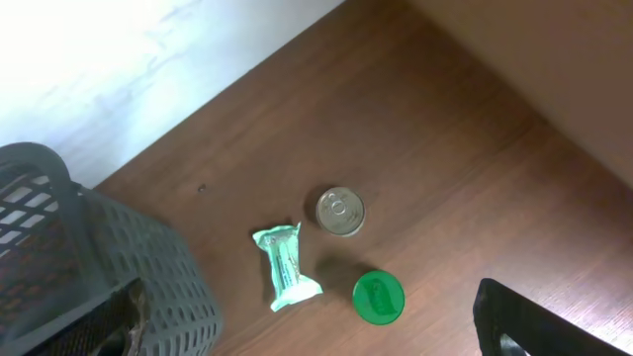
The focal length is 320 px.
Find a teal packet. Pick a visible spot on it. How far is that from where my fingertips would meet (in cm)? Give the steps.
Where the fingertips would meet: pixel (312, 294), depth: about 9.5 cm
Teal packet: pixel (298, 288), depth: about 45.8 cm
Forward = object depth - fingertip depth = 45.8 - 9.5 = 36.3 cm
Right of the fingertips: about -2.2 cm
Down from the fingertips: about 12.4 cm
Total distance = sqrt(forward^2 + right^2 + down^2) = sqrt(36.3^2 + (-2.2)^2 + 12.4^2) = 38.4 cm
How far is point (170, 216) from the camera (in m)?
0.580
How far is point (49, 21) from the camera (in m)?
0.379
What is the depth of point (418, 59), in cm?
57.9
